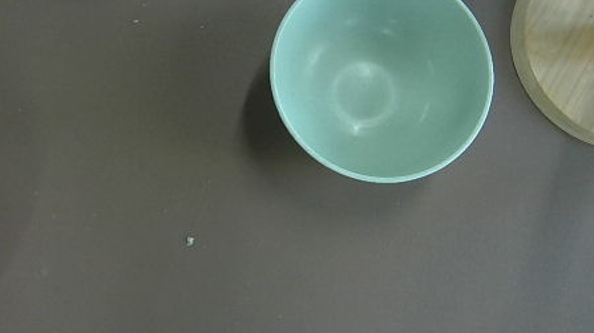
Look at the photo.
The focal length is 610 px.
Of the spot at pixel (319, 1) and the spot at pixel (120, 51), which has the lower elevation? The spot at pixel (120, 51)
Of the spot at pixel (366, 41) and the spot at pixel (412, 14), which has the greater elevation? The spot at pixel (412, 14)
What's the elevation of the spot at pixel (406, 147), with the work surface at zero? About 0.030 m
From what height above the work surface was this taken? About 0.416 m
